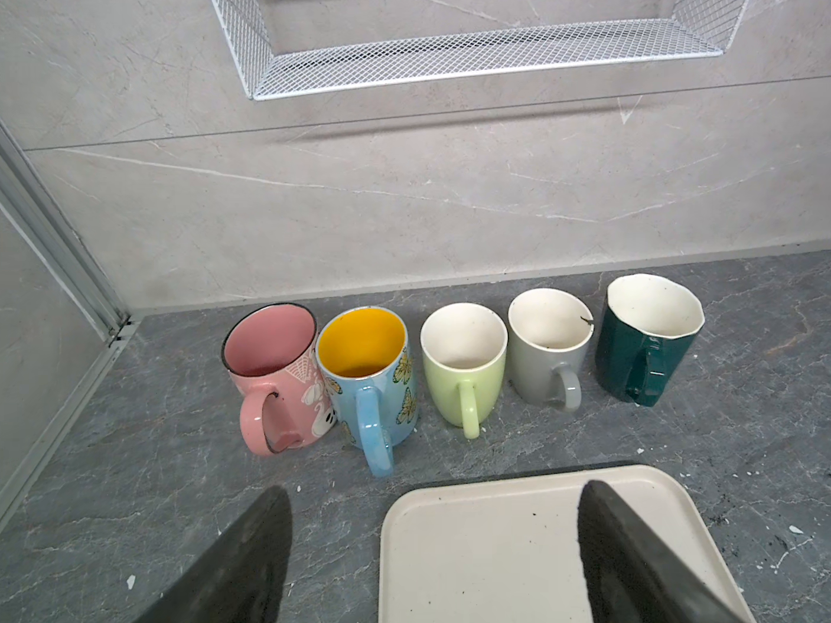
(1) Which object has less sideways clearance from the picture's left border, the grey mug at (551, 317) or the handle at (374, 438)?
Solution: the handle
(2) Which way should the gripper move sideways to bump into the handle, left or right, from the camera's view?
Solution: left
